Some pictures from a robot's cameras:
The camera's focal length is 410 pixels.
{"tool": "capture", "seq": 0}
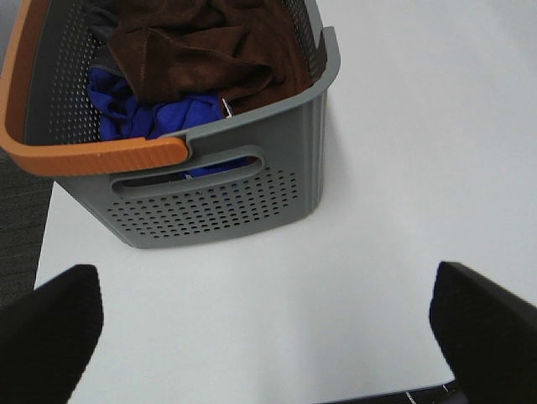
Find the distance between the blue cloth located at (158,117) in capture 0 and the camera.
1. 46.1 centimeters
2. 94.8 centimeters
1
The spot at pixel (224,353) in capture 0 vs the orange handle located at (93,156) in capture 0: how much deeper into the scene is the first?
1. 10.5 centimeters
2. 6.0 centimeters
1
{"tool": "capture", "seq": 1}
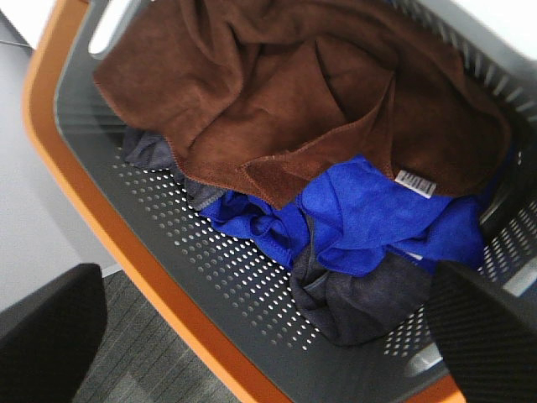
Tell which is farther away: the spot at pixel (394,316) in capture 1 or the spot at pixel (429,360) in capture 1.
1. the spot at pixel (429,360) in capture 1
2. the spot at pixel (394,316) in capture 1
2
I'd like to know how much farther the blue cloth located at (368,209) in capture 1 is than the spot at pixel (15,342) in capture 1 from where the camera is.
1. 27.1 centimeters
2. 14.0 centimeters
1
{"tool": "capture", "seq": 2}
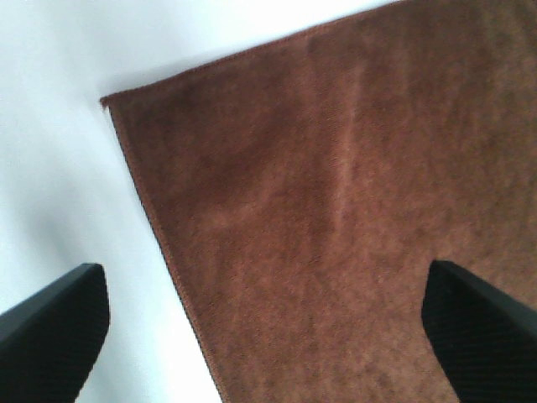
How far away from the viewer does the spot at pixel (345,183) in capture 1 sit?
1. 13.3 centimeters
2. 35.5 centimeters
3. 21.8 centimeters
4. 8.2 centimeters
2
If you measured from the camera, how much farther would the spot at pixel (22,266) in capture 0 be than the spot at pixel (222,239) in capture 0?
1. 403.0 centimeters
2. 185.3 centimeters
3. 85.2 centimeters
3
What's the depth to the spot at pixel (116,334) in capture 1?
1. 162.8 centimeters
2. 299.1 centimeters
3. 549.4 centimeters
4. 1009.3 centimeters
1
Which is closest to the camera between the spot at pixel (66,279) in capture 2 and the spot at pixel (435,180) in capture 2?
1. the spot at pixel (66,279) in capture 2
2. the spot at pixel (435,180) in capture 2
1
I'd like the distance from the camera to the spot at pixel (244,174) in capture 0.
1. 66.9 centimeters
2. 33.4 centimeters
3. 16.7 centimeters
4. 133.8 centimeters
2
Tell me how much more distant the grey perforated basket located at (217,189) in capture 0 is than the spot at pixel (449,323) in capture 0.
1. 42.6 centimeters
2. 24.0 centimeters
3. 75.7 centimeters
2
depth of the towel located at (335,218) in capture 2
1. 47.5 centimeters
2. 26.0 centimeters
2
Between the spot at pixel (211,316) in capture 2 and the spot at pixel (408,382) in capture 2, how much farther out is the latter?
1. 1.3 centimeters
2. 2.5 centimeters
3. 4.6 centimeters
3
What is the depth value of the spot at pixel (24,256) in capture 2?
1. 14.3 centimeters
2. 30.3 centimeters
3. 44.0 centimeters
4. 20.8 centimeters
4
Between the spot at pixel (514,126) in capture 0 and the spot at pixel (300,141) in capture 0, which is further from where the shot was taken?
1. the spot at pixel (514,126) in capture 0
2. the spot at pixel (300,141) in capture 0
1
